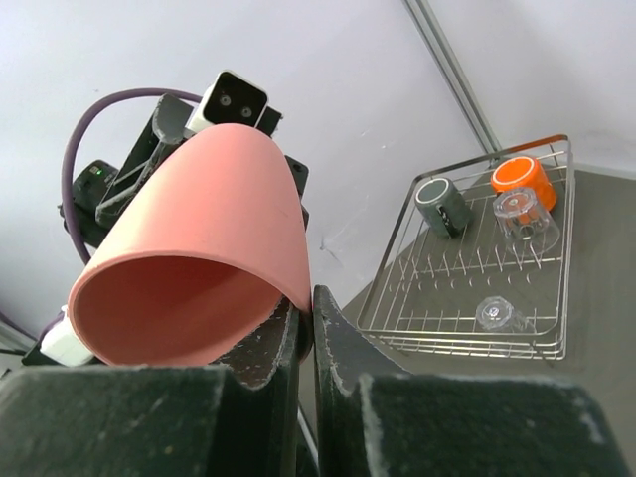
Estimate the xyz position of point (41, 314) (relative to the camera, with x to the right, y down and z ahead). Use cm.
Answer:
(-54.2, 14.2, 75.4)

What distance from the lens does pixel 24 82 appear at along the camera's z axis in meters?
0.625

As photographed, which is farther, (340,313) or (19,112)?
(19,112)

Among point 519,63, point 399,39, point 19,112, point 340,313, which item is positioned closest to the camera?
point 340,313

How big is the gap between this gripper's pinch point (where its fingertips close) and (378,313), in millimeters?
652

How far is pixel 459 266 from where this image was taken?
2.405 ft

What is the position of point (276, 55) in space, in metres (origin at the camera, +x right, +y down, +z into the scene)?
(-0.078, -0.354, 0.734)

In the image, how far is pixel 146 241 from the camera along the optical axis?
10.6cm

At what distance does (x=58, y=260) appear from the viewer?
2.398ft

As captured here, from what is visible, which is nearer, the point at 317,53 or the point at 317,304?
the point at 317,304

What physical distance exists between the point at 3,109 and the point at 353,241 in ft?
2.301

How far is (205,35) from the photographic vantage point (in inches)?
26.99

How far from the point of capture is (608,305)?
20.92 inches

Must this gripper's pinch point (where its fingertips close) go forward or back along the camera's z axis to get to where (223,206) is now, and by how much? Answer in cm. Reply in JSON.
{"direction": "back", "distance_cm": 2.5}

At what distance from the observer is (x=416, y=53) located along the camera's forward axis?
2.686 feet

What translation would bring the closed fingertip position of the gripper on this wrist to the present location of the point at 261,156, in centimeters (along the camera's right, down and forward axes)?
(-2.0, -5.6, 1.3)

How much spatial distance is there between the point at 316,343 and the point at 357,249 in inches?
33.55

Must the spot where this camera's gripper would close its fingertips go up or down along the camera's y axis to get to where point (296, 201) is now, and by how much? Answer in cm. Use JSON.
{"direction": "up", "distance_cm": 3.7}

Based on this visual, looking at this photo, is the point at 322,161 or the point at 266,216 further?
the point at 322,161

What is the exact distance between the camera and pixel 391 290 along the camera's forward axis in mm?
796

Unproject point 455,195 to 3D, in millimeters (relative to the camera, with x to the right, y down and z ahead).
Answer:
(271, -91, 763)

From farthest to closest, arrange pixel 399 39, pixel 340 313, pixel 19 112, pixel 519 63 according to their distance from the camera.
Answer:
1. pixel 399 39
2. pixel 519 63
3. pixel 19 112
4. pixel 340 313

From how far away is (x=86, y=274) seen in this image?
111 millimetres

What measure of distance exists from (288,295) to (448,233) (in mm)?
720

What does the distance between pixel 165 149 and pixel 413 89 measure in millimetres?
763

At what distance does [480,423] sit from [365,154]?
86.2 cm

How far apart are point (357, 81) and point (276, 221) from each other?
2.453 feet
